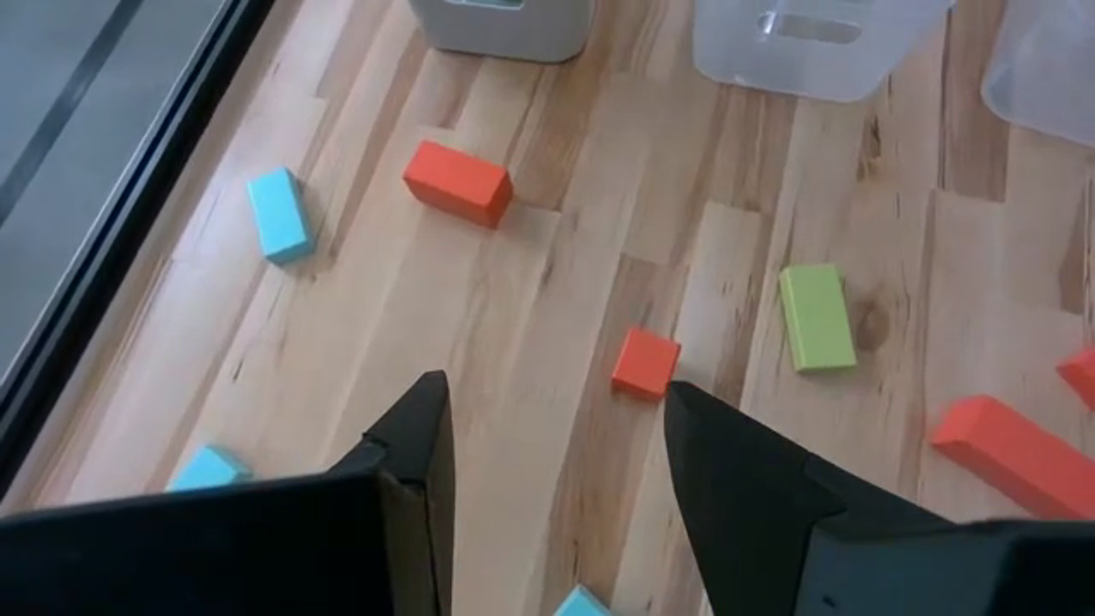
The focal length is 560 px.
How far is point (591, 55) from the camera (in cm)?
40.1
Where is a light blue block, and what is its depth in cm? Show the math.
Pixel: (286, 240)
Edge pixels: (257, 224), (301, 210)
Apparent span = √((301 - 257)² + (224 - 210)²) = 46 px
True span ≈ 3.0 cm
Distance from the camera = focal length · true span / apparent span = 560 · 3.0 / 46 = 36.5 cm
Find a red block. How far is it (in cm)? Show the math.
Pixel: (986, 437)
Edge pixels: (1003, 491), (1043, 431)
Apparent span = √((1043 - 1003)² + (491 - 431)²) = 72 px
True span ≈ 3.6 cm
Distance from the camera = focal length · true span / apparent span = 560 · 3.6 / 72 = 28.0 cm
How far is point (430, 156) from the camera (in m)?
0.348
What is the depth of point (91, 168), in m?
1.502
